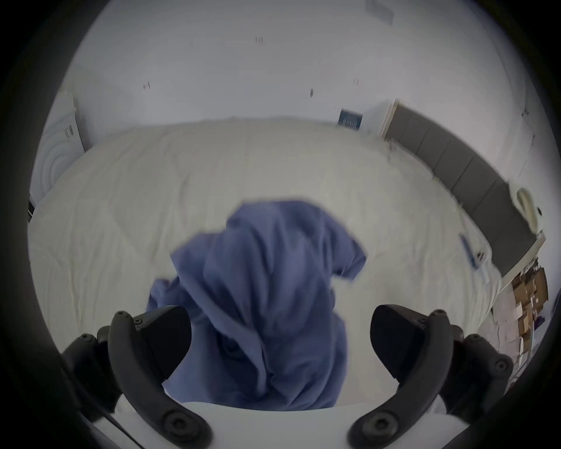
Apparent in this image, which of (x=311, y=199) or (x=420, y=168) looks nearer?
(x=311, y=199)

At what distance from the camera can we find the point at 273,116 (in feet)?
2.762

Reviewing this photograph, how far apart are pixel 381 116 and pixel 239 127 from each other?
1013 mm

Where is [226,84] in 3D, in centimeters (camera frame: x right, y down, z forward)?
(-29.7, -76.2, 65.0)

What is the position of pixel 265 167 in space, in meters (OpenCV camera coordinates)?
(-0.040, -0.145, 0.400)

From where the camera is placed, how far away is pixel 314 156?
489 millimetres

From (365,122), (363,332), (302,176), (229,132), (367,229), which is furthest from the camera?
(365,122)

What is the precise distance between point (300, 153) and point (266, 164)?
0.469 feet

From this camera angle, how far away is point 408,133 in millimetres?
707

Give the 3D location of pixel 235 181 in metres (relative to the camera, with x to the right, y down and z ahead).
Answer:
(-0.100, -0.094, 0.344)

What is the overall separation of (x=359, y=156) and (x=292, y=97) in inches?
22.33

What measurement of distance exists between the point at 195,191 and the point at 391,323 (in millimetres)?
357

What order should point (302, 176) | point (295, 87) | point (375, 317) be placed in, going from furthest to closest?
1. point (295, 87)
2. point (302, 176)
3. point (375, 317)

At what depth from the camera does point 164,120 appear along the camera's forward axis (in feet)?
2.286

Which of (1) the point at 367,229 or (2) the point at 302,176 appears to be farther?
(2) the point at 302,176

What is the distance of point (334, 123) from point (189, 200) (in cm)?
103.5

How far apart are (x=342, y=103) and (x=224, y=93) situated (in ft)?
2.352

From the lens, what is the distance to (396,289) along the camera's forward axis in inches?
9.25

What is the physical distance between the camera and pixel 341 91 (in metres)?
0.756

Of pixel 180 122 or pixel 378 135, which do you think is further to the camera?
pixel 378 135

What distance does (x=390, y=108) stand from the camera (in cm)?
80.9

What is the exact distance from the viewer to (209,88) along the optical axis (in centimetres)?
64.3

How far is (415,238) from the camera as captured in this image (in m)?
0.322
